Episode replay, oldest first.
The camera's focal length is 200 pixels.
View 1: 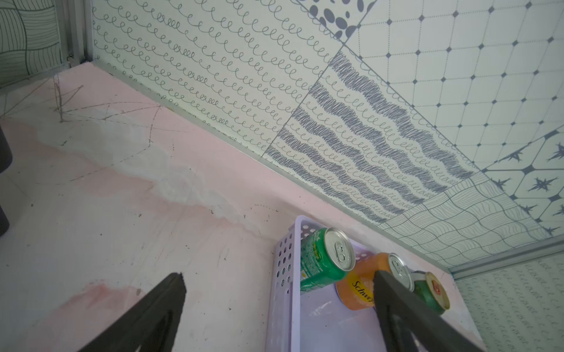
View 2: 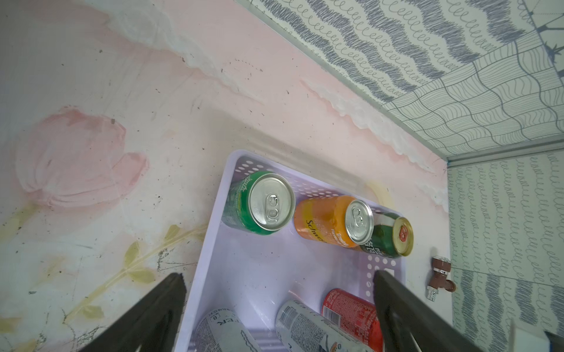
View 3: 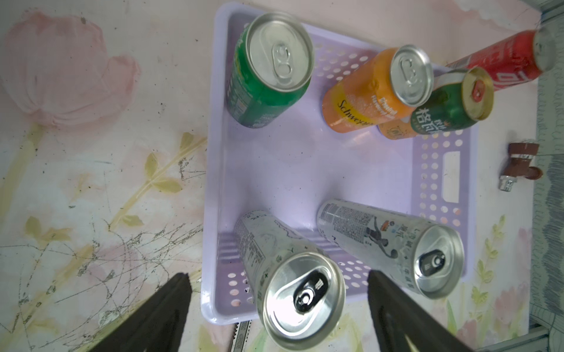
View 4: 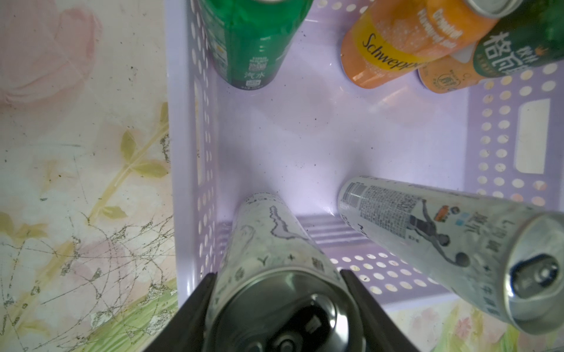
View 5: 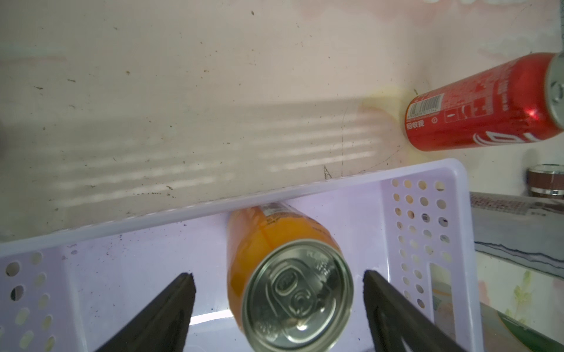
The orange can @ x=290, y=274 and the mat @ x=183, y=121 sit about 15.9 cm from each other.
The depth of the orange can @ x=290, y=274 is 9.0 cm.
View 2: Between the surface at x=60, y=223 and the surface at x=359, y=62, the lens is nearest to the surface at x=60, y=223.
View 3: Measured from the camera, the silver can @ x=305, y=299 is 11.8 cm away.
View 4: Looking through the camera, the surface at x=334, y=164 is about 22.2 cm away.
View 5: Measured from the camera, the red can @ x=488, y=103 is 16.1 cm away.
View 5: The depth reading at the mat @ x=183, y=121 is 18.5 cm.
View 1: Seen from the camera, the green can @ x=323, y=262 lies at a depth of 24.8 cm.
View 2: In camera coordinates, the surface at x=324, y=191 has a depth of 30.6 cm.
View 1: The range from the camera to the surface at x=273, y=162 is 49.5 cm.
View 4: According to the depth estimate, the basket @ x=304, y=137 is 21.2 cm from the camera.
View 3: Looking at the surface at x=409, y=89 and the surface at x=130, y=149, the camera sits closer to the surface at x=409, y=89.
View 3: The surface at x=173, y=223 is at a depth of 22.8 cm.
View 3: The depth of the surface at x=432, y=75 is 19.3 cm.
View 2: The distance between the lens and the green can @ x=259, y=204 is 19.9 cm.
